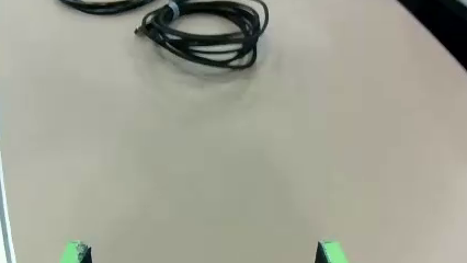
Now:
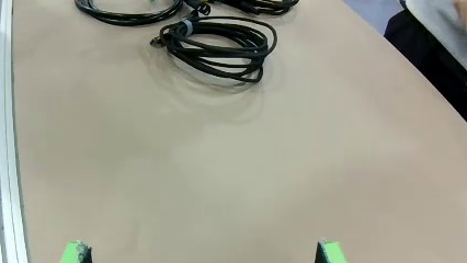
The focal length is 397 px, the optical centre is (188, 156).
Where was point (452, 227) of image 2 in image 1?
[463, 217]
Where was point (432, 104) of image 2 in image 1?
[445, 72]
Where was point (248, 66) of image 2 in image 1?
[239, 50]
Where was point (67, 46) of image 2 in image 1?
[49, 45]
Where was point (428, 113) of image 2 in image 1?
[440, 83]
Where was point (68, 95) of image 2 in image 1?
[50, 102]
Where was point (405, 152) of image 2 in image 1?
[414, 133]
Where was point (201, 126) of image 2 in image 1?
[188, 124]
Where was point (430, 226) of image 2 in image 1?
[439, 218]
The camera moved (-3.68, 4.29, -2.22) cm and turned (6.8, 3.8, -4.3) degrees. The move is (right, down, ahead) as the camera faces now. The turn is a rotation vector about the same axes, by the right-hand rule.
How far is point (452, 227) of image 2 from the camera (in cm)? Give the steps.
Match in image 1: (463, 217)
Lens distortion: too large to triangulate
Depth by eye ≈ 35.4 cm
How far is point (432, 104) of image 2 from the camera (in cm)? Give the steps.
Match in image 1: (445, 72)
Lens distortion: too large to triangulate
Depth by eye ≈ 50.4 cm
